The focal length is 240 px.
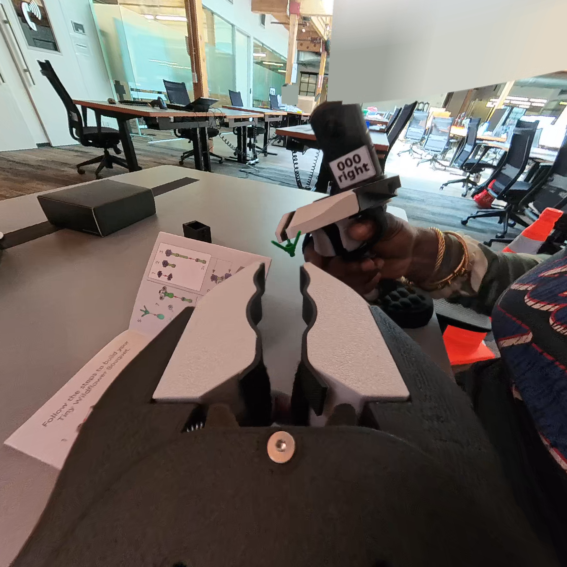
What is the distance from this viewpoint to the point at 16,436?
0.156 m

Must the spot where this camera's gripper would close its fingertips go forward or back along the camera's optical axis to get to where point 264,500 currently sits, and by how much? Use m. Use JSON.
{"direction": "back", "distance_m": 0.101}

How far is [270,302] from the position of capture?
0.944 feet

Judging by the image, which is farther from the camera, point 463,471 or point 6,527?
point 6,527

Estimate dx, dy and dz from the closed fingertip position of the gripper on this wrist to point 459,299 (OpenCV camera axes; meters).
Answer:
(0.213, 0.029, 0.144)

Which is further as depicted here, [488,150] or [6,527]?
[488,150]

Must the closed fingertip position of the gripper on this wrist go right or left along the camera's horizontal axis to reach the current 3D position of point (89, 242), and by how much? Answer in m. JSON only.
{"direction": "left", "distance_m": 0.289}

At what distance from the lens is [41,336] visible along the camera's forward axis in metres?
0.218

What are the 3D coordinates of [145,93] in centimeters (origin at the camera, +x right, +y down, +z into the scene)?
(-266.4, -367.3, 459.1)

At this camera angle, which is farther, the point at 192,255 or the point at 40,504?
the point at 192,255

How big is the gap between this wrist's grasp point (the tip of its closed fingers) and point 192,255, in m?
0.126

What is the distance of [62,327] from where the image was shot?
0.749ft

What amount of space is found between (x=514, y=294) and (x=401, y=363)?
201 mm

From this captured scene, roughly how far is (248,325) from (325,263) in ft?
0.450

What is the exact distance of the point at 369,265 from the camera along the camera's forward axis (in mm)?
200

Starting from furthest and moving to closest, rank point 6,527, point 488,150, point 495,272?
point 488,150, point 495,272, point 6,527

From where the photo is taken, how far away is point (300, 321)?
0.874 feet

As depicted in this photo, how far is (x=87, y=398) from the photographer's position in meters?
0.179

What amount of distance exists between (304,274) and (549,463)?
18.9cm

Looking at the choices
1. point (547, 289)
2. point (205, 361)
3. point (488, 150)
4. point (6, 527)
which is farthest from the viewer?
point (488, 150)

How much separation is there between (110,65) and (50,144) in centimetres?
187.3

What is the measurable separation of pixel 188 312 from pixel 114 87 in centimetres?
650.1

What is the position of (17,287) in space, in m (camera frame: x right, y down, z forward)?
(-0.297, 0.004, 0.266)

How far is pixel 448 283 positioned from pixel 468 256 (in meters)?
0.033

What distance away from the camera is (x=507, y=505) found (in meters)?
0.045

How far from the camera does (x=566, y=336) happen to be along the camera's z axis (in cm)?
13.9

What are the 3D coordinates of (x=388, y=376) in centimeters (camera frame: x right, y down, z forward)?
(3.0, 2.6, 6.7)
